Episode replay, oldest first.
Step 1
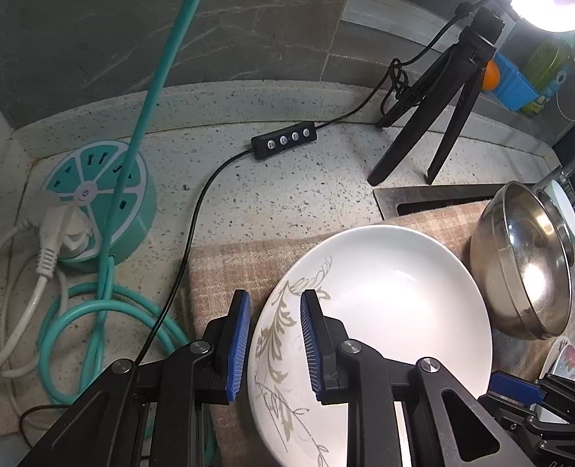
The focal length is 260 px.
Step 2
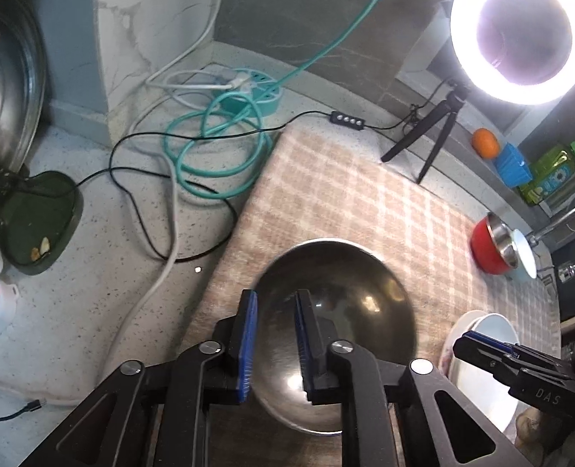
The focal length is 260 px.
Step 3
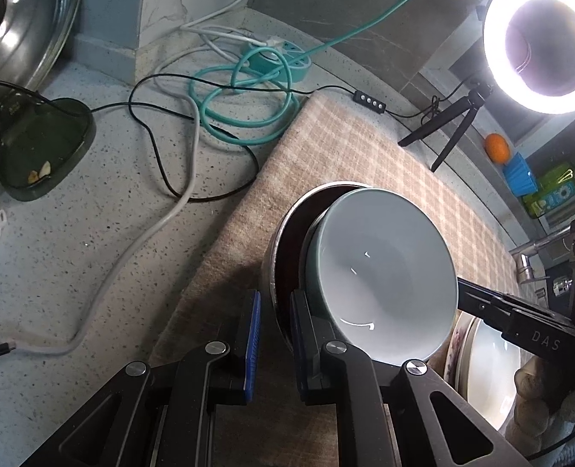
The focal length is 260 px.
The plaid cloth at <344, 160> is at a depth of 29.2 centimetres.
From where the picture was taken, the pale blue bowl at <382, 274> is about 14.8 centimetres away.
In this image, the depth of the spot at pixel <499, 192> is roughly 49.4 centimetres.
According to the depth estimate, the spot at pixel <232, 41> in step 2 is 40.3 centimetres from the camera.
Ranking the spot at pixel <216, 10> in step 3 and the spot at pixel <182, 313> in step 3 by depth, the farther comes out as the spot at pixel <216, 10> in step 3.
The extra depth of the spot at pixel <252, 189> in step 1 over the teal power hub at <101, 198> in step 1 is 6.2 centimetres.
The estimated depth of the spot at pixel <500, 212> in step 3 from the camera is 52.3 centimetres.
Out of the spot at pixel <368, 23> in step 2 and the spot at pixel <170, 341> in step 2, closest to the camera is the spot at pixel <170, 341> in step 2.
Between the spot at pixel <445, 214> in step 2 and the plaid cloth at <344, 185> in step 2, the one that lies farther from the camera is the spot at pixel <445, 214> in step 2.
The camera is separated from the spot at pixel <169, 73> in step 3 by 28.3 centimetres.
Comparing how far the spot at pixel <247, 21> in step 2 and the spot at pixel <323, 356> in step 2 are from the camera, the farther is the spot at pixel <247, 21> in step 2.
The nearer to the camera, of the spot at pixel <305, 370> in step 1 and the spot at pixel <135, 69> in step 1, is the spot at pixel <305, 370> in step 1.
